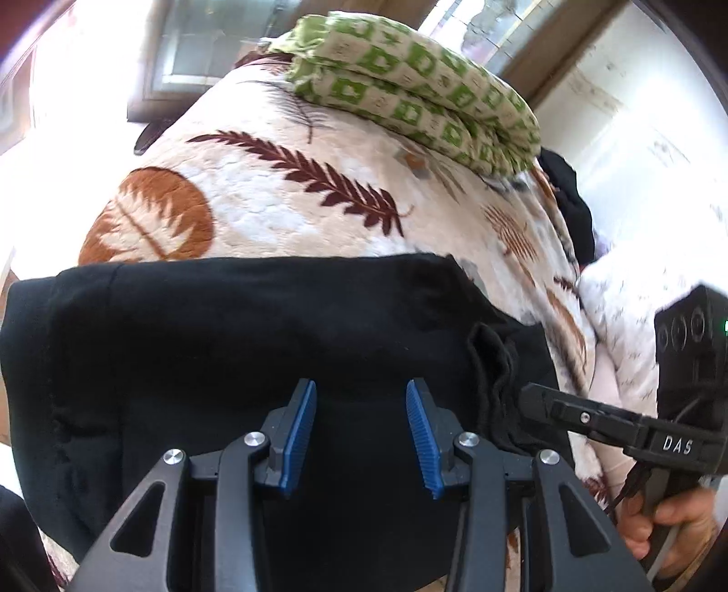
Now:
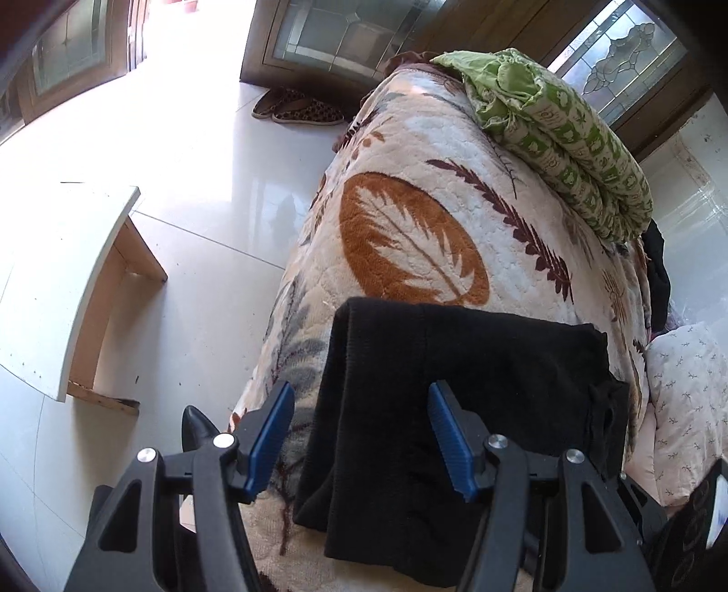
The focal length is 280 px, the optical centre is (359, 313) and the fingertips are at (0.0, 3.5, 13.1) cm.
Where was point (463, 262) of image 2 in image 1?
[182, 220]
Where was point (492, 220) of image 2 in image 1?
[252, 170]
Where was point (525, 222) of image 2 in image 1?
[316, 162]
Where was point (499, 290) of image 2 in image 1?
[231, 237]
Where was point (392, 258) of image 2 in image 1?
[108, 241]
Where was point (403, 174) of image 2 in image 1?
[157, 161]
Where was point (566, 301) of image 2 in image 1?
[390, 235]
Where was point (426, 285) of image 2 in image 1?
[129, 256]
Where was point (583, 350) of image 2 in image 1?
[418, 287]
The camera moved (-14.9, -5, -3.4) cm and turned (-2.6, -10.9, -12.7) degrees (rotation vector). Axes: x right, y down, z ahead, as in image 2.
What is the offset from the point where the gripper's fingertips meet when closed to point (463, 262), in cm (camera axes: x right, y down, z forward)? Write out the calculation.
Same point in image 1: (182, 220)
Lens distortion: too large to triangulate
Estimated depth: about 20.0 cm
Right of the camera: about 7.9 cm
Down from the camera: about -3.9 cm
Offset = (right, down, depth) - fingertips = (7.9, -3.9, 20.0) - (0.0, 3.5, 13.1) = (7.9, -7.4, 6.9) cm
Between the fingers? no
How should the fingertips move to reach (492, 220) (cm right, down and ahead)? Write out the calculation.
Same point in image 1: (252, 170)
Lens distortion: too large to triangulate
Estimated depth: about 23.6 cm
Right of the camera: about 12.8 cm
Down from the camera: about -8.9 cm
Offset = (right, down, depth) - fingertips = (12.8, -8.9, 23.6) - (0.0, 3.5, 13.1) = (12.8, -12.4, 10.5) cm
Between the fingers? no
